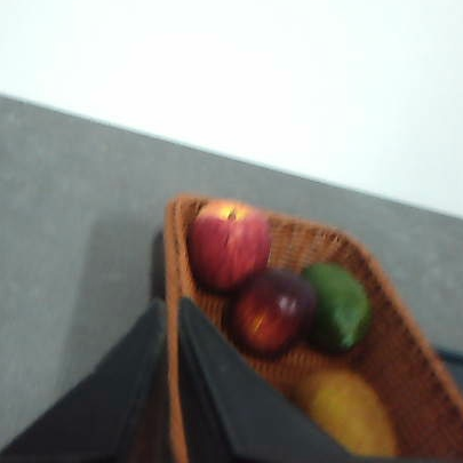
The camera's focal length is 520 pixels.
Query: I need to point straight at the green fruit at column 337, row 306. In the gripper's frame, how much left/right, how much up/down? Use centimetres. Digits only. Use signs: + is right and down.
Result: (12.5, 15.2)
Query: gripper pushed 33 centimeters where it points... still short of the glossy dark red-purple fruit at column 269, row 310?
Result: no
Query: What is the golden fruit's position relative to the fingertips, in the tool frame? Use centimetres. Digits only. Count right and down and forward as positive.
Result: (10.1, 15.4, 13.1)
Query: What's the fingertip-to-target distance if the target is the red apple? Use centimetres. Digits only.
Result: 29.4
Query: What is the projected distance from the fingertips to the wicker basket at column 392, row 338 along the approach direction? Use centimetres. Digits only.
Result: 22.4
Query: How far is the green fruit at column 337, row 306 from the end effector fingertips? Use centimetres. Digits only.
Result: 30.6
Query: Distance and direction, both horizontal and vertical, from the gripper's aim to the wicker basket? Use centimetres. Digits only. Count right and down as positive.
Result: (16.5, 17.2)
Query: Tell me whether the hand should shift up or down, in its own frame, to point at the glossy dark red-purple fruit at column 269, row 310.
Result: down
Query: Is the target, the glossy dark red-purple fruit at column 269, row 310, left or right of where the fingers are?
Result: right
